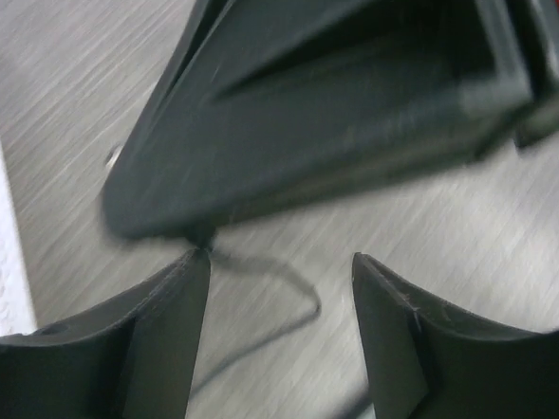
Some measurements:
larger camera distance the spot at [66, 81] or the spot at [303, 170]:
The spot at [66, 81]
less depth (the spot at [425, 331] vs the spot at [549, 207]):
The spot at [425, 331]
camera distance the spot at [143, 43] minus the spot at [91, 409]:
24 cm
the spot at [89, 16] depth estimate:
31 cm
the spot at [549, 207] to the spot at [89, 16] dist:
39 cm
